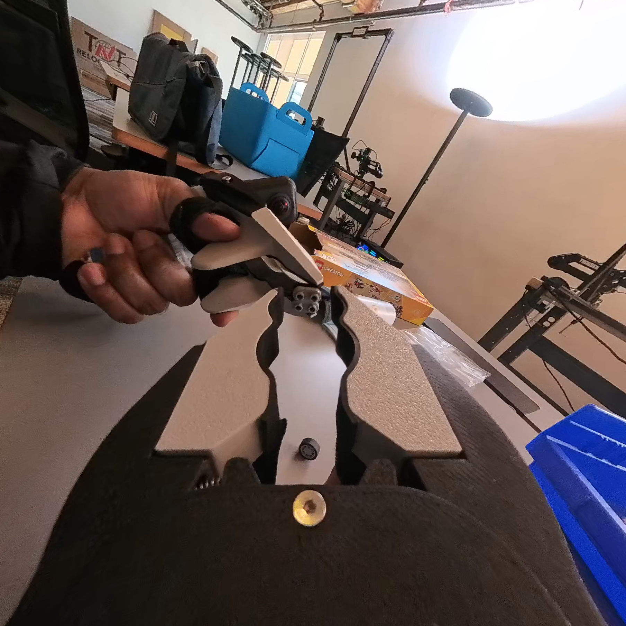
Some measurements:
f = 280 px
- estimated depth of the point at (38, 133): 106 cm
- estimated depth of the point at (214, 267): 16 cm
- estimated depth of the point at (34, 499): 12 cm
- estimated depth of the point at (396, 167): 342 cm
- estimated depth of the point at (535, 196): 233 cm
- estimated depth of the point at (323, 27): 475 cm
